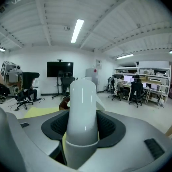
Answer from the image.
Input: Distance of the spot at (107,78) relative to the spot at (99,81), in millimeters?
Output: 659 mm
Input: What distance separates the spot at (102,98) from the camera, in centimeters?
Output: 245.1 cm
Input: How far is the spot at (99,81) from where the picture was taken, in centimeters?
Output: 322.8 cm
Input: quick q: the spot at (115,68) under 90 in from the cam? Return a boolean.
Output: false
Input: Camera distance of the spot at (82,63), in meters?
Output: 2.746 m
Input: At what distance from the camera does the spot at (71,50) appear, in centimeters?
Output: 241.0 cm
